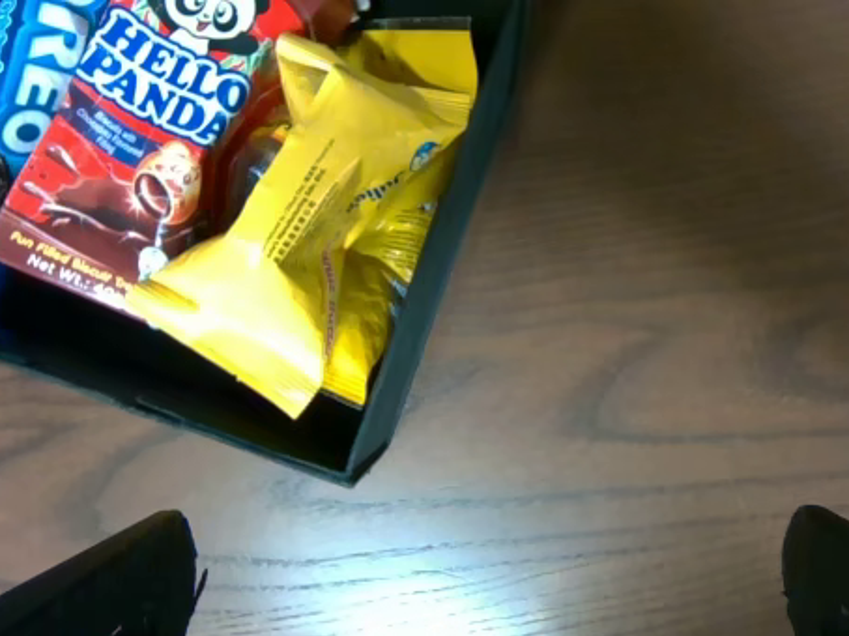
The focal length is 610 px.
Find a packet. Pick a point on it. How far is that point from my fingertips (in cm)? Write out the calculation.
Where the fingertips would meet: pixel (477, 557), depth ≈ 9.5 cm
Packet: pixel (245, 298), depth ≈ 19.8 cm
Forward = object depth − fingertip depth = 19.8 − 9.5 = 10.3 cm
Right of the fingertips ≈ -7.6 cm
Down from the fingertips ≈ -4.7 cm
Straight-line distance = √(forward² + right² + down²) = √(10.3² + (-7.6)² + (-4.7)²) = 13.6 cm
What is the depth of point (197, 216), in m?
0.215
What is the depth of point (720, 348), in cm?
28.5
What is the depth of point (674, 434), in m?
0.283
